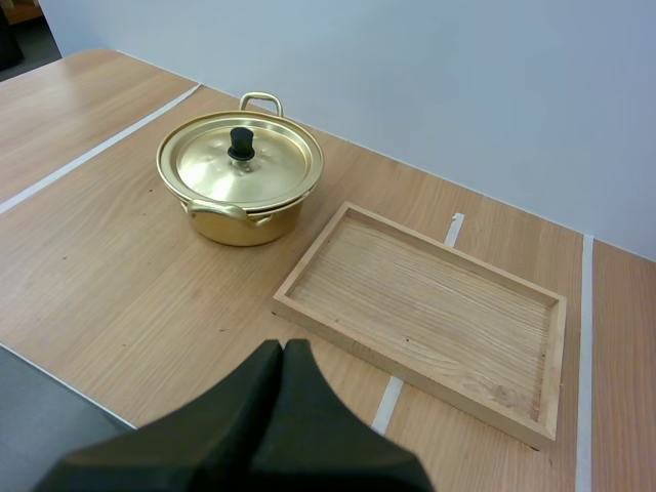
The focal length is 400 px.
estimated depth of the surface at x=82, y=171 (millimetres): 473
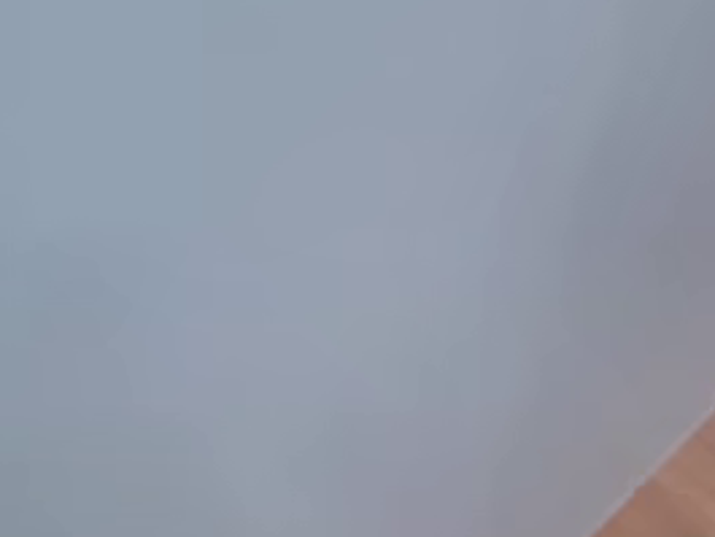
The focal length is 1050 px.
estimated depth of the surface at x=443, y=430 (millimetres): 473
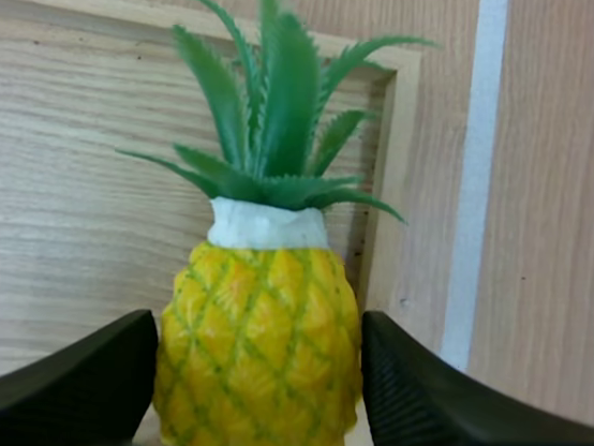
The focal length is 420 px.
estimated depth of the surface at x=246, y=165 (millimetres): 99
